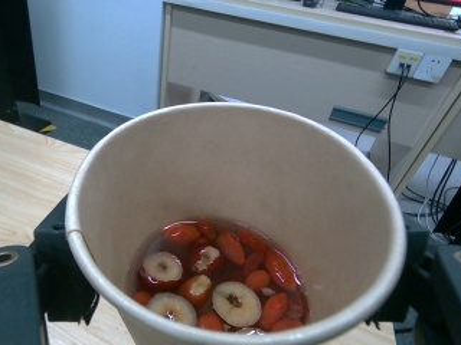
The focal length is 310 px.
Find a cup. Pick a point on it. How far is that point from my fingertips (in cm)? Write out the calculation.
Where the fingertips would meet: pixel (212, 190), depth: about 11.2 cm
Cup: pixel (236, 166), depth: about 12.3 cm
Ahead = object depth - fingertip depth = 12.3 - 11.2 = 1.1 cm
Right of the fingertips: about 1.1 cm
Down from the fingertips: about -0.9 cm
Distance = sqrt(ahead^2 + right^2 + down^2) = sqrt(1.1^2 + 1.1^2 + (-0.9)^2) = 1.8 cm
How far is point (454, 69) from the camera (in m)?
1.07
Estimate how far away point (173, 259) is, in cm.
11.4
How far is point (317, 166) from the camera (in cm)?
9.5
